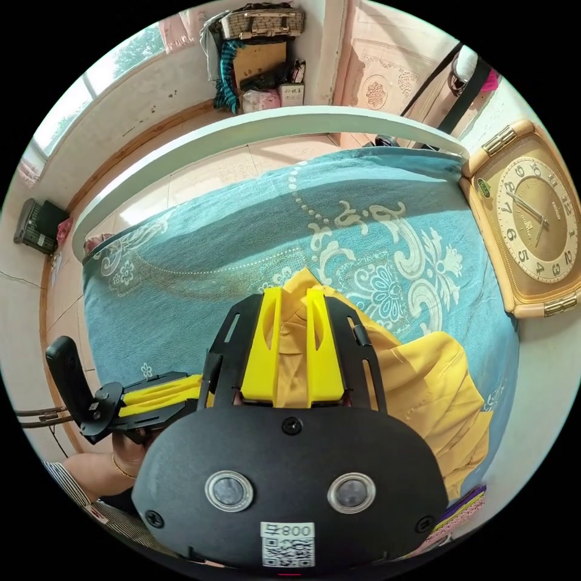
point column 200, row 296 depth estimate:
17 cm
point column 393, row 257 distance to camera:
18 cm
lens-to-point column 440, row 245 distance:
19 cm
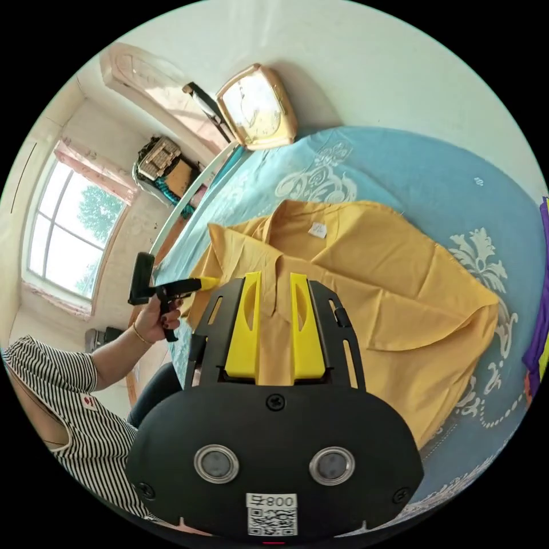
point column 160, row 254 depth estimate:
229 cm
point column 391, row 374 distance to camera:
15 cm
lens-to-point column 163, row 301 distance:
26 cm
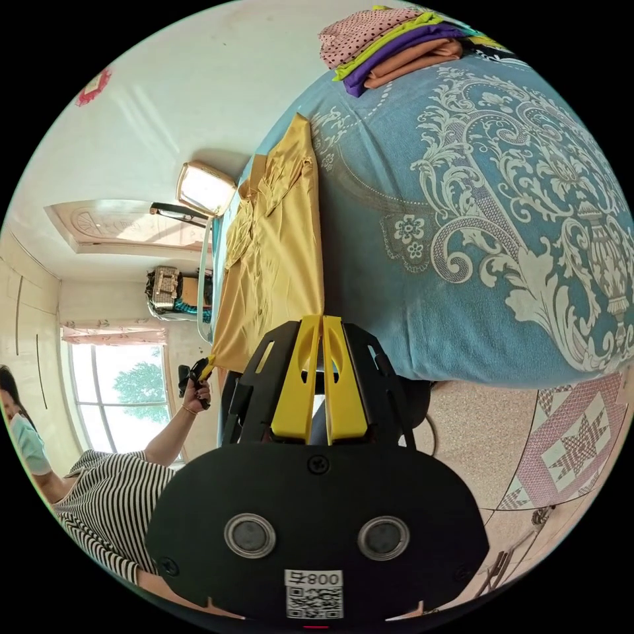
point column 376, row 178 depth estimate:
20 cm
point column 473, row 284 distance to camera:
13 cm
lens-to-point column 170, row 211 distance:
93 cm
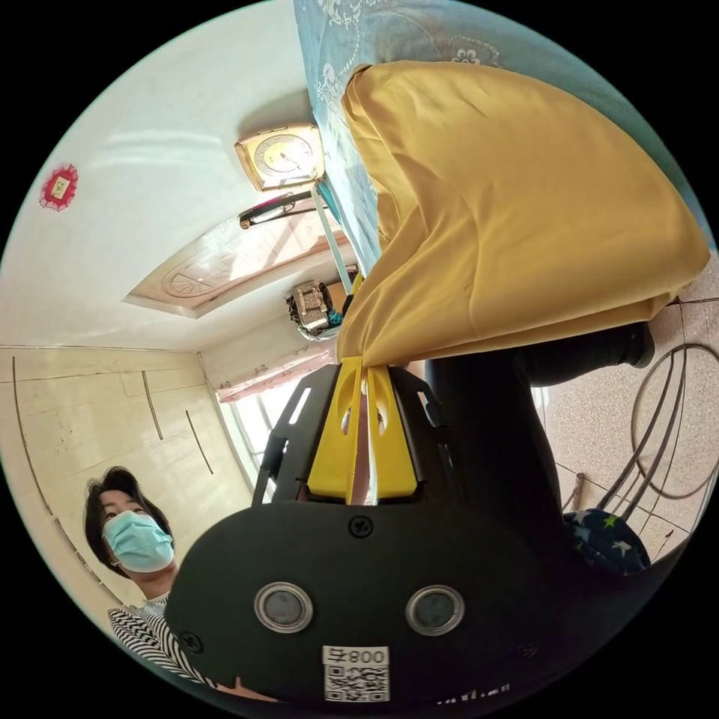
point column 283, row 385 depth estimate:
283 cm
point column 398, row 450 distance to camera:
7 cm
lens-to-point column 219, row 204 distance:
77 cm
